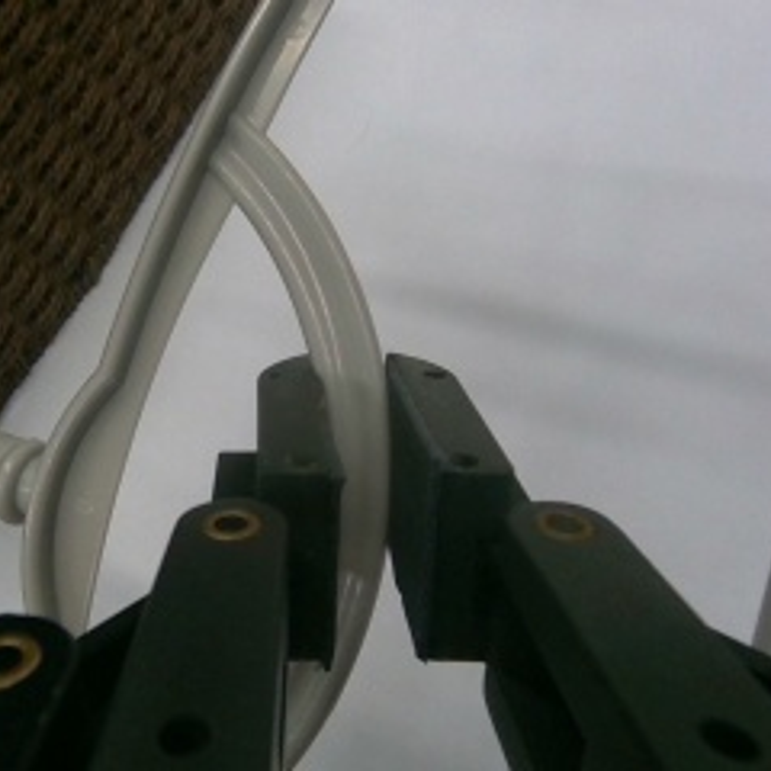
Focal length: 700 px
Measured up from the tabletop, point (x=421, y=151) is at 0.0 cm.
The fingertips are 12.1 cm off the tabletop.
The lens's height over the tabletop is 22.3 cm.
